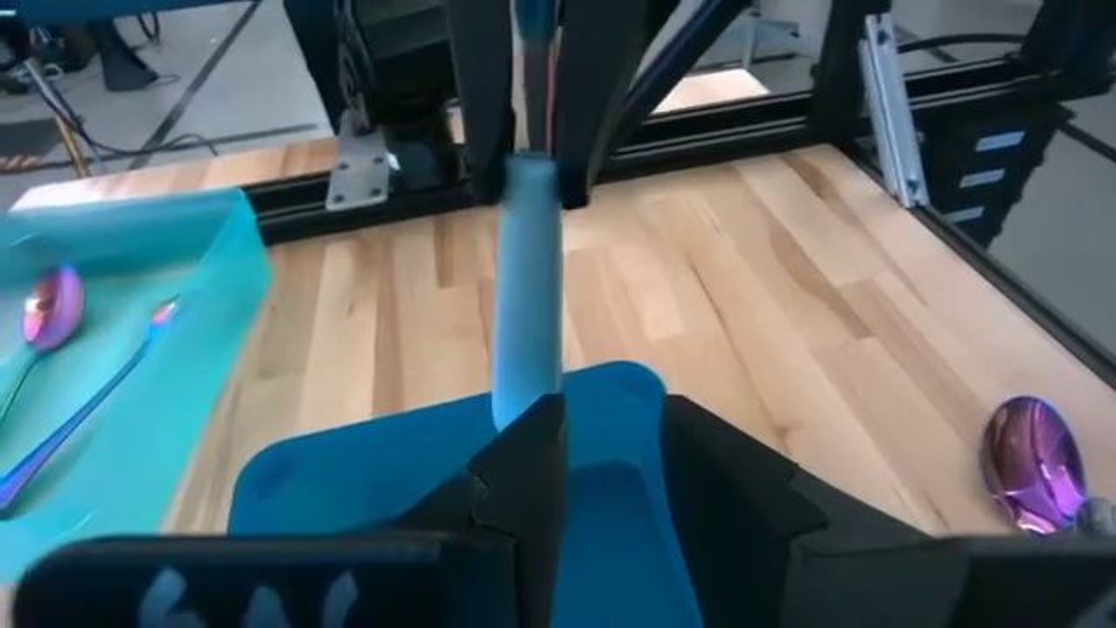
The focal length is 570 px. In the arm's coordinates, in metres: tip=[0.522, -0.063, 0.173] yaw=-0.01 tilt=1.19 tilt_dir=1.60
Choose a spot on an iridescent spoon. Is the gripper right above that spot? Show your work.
Iridescent spoon: at (1033, 468)
Spot straight below the gripper: below the picture
Gap right in the picture ~ 0.192 m
Gap up in the picture ~ 0.076 m
Picture right, in the arm's axes = (cos(yaw), sin(yaw)) = (cos(-0.01), sin(-0.01)) = (1.000, -0.010)
Picture up, in the arm's axes = (-sin(yaw), cos(yaw)) = (0.010, 1.000)
Move = gap right * picture right + gap up * picture up = 0.192 * (1.000, -0.010) + 0.076 * (0.010, 1.000) = (0.193, 0.074) m
Target = tip + move = (0.522, -0.063) + (0.193, 0.074) = (0.715, 0.011) m
Length of the move = sqrt(0.193**2 + 0.074**2) = 0.207 m
Lined up (within 0.02 m)? 0.207 >= 0.02, so no
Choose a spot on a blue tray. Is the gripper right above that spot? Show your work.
Blue tray: at (339, 478)
Spot straight below the gripper: below the picture
Gap right in the picture ~ -0.125 m
Gap up in the picture ~ 0.075 m
Picture right, in the arm's axes = (cos(yaw), sin(yaw)) = (cos(-0.01), sin(-0.01)) = (1.000, -0.010)
Picture up, in the arm's axes = (-sin(yaw), cos(yaw)) = (0.010, 1.000)
Move = gap right * picture right + gap up * picture up = -0.125 * (1.000, -0.010) + 0.075 * (0.010, 1.000) = (-0.124, 0.076) m
Target = tip + move = (0.522, -0.063) + (-0.124, 0.076) = (0.398, 0.013) m
Length of the move = sqrt((-0.124)**2 + 0.076**2) = 0.145 m
Lined up (within 0.02 m)? 0.145 >= 0.02, so no
